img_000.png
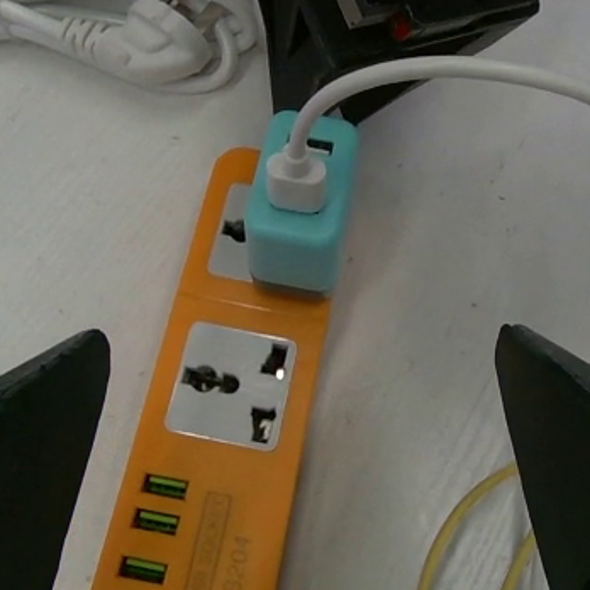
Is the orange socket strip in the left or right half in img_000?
left

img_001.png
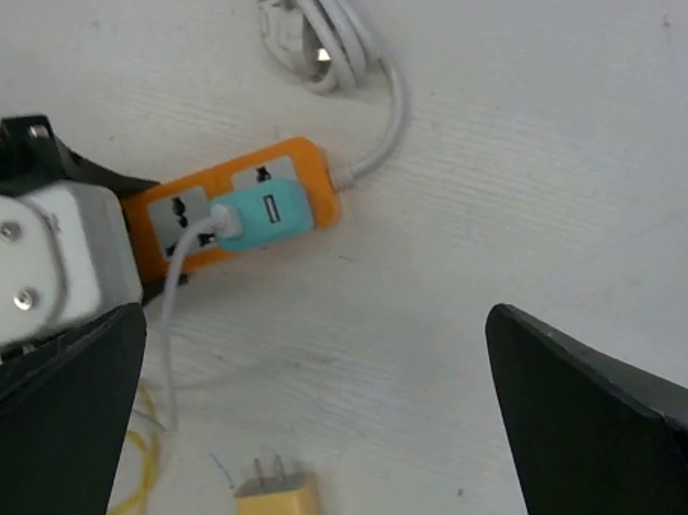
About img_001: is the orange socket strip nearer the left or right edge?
left

